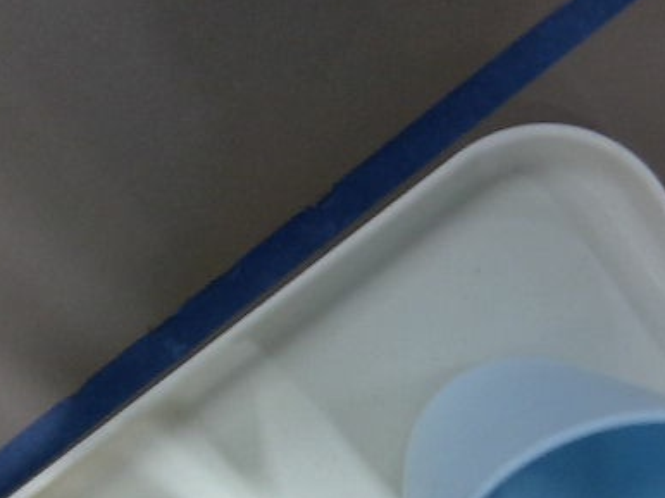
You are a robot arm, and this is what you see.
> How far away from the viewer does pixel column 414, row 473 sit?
17.6 centimeters
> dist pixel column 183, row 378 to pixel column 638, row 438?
10.8 centimeters
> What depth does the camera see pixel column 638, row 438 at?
17.9 centimeters
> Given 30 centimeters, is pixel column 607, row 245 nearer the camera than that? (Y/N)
Y
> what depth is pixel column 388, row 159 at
19.6 centimeters
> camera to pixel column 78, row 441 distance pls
19.9 centimeters
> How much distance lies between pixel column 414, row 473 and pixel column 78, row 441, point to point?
8.5 centimeters
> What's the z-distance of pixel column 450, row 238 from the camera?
19.5 centimeters
